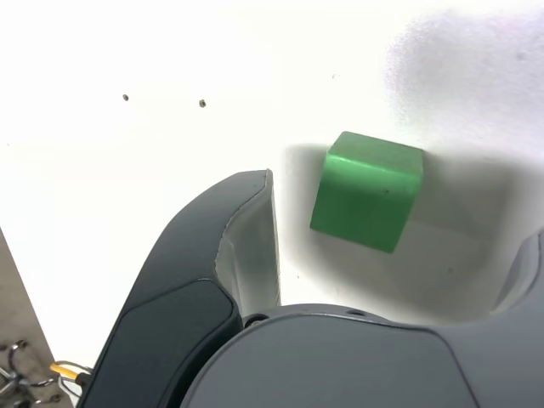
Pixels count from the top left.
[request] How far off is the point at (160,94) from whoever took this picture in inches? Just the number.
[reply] 8.1
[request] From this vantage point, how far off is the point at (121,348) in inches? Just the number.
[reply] 2.5
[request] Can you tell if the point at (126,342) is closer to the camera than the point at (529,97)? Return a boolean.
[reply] true
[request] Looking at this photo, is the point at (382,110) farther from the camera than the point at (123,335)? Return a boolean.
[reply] true
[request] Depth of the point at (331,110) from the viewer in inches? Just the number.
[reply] 6.8
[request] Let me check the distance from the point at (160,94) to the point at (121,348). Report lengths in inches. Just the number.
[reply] 7.0
